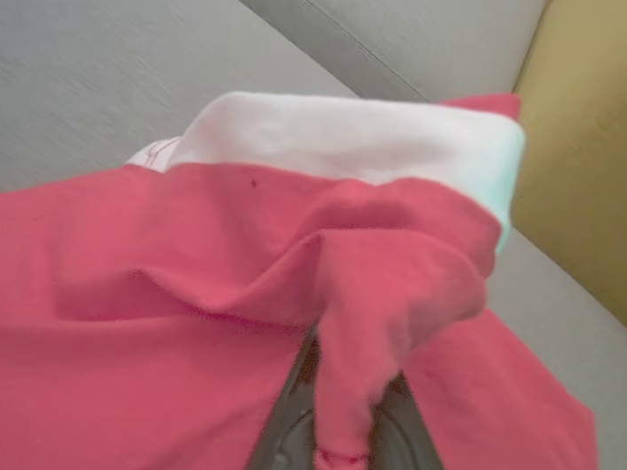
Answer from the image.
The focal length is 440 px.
* **point x=605, y=105 camera range:** 40.5 cm
* **measured distance point x=12, y=35 to point x=605, y=105:** 45.8 cm
* **real distance point x=540, y=320 to point x=586, y=379:** 5.3 cm
* **distance from point x=555, y=325 to point x=196, y=62:** 31.1 cm
